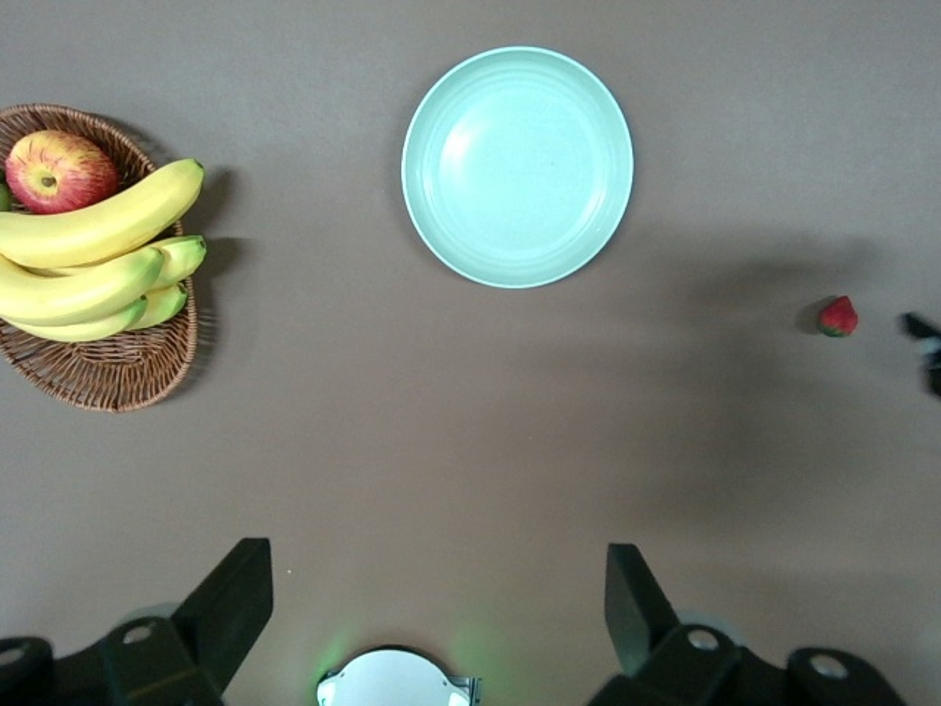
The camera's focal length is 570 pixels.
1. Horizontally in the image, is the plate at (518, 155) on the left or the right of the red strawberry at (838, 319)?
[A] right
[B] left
B
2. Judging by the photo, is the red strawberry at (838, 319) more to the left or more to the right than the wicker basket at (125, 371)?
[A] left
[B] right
B
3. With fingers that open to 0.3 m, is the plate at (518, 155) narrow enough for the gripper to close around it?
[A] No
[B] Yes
B
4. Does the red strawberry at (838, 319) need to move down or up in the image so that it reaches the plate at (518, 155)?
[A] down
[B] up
B
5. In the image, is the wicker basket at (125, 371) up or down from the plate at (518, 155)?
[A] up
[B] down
B
